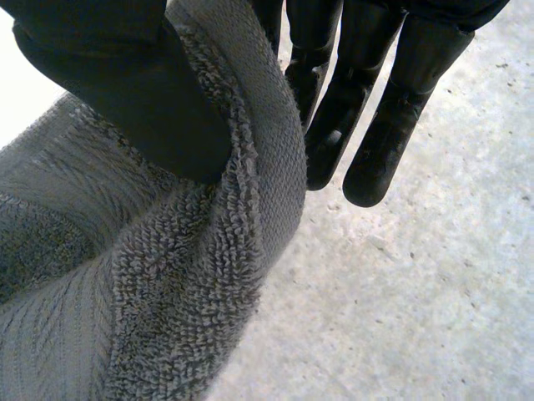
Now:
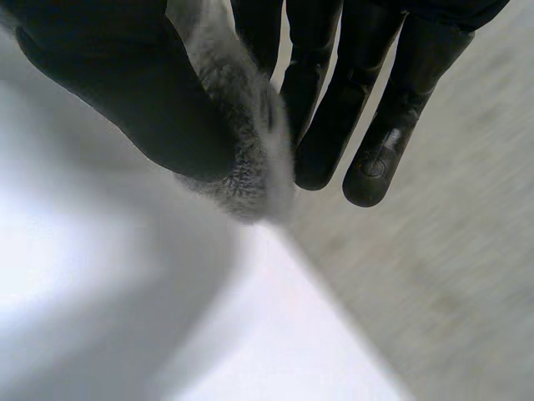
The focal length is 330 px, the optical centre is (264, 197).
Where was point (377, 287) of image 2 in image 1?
out of view
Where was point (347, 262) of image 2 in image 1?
out of view
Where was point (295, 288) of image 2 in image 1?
out of view
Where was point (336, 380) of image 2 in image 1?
out of view
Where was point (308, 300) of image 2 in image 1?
out of view
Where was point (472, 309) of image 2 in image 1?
out of view
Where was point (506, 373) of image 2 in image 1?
out of view
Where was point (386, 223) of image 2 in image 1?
[229, 370]
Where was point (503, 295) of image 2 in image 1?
out of view
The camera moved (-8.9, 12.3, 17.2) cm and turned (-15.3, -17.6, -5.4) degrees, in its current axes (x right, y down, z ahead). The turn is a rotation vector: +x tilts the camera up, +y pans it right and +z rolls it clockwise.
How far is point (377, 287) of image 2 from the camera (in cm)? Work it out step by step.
In image 1: out of view, so can't triangulate
Depth ≈ 57.6 cm
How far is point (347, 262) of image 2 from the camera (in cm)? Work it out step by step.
In image 1: out of view, so can't triangulate
Depth ≈ 59.9 cm
